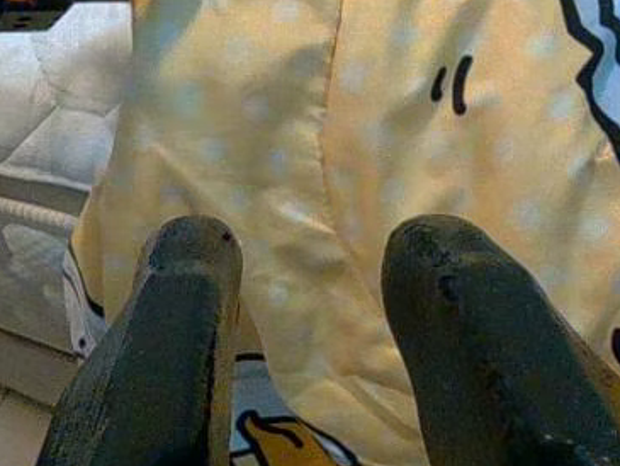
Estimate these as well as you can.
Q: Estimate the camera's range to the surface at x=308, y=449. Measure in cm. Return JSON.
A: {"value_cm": 40.5}
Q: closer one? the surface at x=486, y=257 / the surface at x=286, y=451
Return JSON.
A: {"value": "surface at x=486, y=257"}
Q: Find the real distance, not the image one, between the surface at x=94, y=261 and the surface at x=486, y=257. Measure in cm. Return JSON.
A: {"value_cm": 31.3}
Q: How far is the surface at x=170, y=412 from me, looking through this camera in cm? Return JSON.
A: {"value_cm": 6.1}
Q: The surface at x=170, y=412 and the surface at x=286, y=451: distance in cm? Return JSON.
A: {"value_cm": 36.7}
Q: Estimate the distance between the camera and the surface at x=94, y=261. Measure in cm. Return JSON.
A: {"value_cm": 36.5}
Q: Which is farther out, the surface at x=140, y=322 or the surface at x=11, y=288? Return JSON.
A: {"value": "surface at x=11, y=288"}
